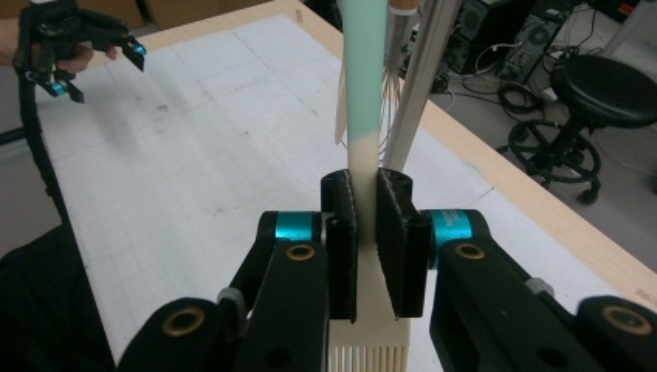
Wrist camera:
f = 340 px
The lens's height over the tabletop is 38 cm.
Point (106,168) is 0 cm above the tabletop.
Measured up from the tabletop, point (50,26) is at 15 cm.
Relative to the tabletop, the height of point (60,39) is 14 cm.
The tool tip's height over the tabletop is 29 cm.
